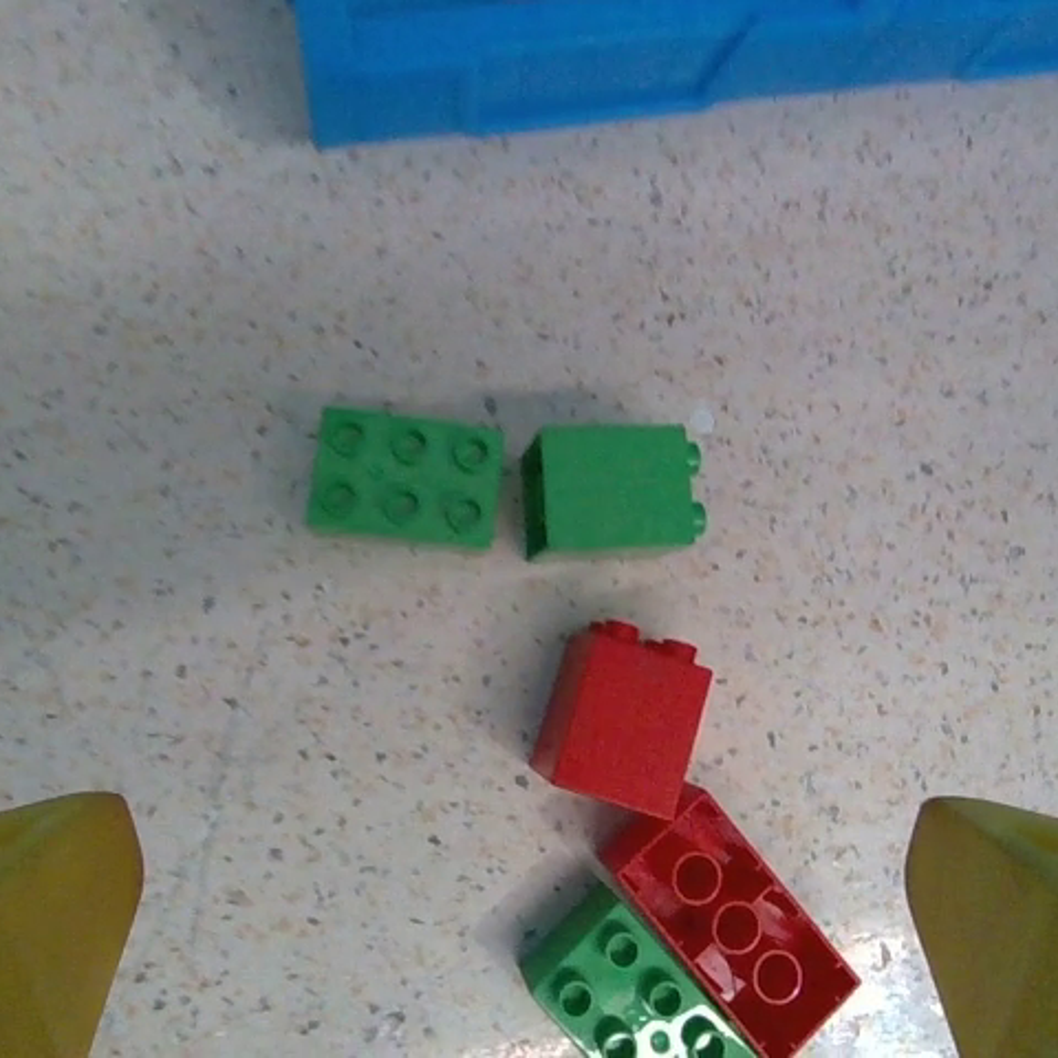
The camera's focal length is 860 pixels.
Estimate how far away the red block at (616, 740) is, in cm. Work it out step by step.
Real size ≈ 4.0 cm
Endpoints: (598, 798), (649, 641)
Size in pixels = √((649 − 598)² + (798 − 641)²) = 165 px
Depth = focal length × real size / size in pixels = 860 × 4.0 / 165 = 20.8 cm
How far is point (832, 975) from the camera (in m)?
0.218
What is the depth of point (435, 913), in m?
0.226
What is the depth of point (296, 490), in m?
0.236
